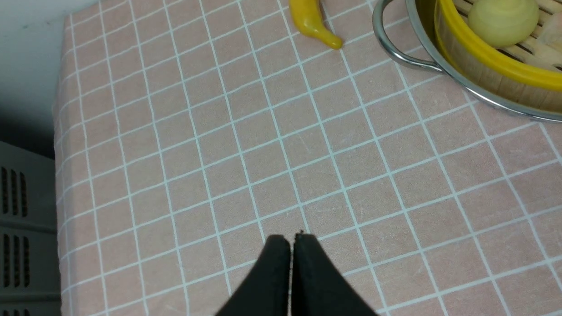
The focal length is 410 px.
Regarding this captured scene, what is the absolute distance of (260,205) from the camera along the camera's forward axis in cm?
40.7

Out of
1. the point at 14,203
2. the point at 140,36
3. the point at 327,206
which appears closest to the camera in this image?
the point at 327,206

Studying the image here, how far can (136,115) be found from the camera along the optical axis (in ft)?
1.564

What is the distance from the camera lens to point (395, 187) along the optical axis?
377mm

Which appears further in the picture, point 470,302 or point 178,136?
point 178,136

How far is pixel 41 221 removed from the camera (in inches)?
26.12

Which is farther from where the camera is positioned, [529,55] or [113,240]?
[113,240]

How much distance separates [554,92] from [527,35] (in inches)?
2.51

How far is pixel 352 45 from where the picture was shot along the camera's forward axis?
1.410 ft

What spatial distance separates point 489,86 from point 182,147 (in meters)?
0.303

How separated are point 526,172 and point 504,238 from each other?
6.1 cm

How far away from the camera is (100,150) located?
477 mm

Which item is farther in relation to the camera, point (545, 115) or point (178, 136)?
point (178, 136)

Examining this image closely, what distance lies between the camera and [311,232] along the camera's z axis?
385 millimetres

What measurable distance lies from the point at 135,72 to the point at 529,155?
42.3cm

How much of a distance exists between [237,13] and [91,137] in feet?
0.734

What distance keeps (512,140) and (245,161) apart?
0.249 metres

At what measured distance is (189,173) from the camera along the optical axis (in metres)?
0.438

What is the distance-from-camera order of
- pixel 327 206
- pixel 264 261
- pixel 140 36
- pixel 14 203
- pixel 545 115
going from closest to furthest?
pixel 264 261 → pixel 545 115 → pixel 327 206 → pixel 140 36 → pixel 14 203

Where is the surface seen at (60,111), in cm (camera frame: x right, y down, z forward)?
(-27.4, -5.8, 51.5)

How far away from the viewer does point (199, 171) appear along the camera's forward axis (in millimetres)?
436

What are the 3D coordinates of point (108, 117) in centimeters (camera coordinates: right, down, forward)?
(-20.4, -4.8, 48.7)

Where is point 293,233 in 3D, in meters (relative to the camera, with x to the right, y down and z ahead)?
(0.012, 0.072, 0.390)
